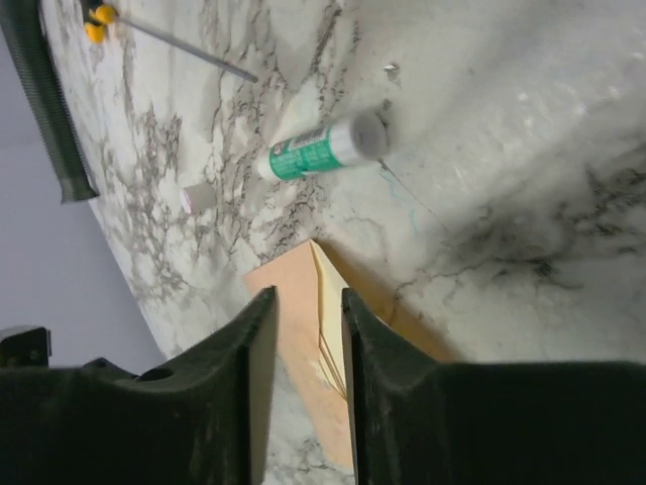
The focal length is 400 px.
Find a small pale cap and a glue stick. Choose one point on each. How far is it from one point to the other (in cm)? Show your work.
Small pale cap: pixel (200, 198), depth ≈ 29.6 cm
Glue stick: pixel (324, 149), depth ≈ 15.9 cm
Offset in the image plane ≈ 9.4 cm
Depth offset = 29.6 - 15.9 = 13.7 cm
Total distance = √(offset in the image plane² + depth offset²) = √(9.4² + 13.7²) = 16.6 cm
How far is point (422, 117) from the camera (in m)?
0.143
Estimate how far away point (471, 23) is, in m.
0.118
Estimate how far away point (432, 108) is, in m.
0.138
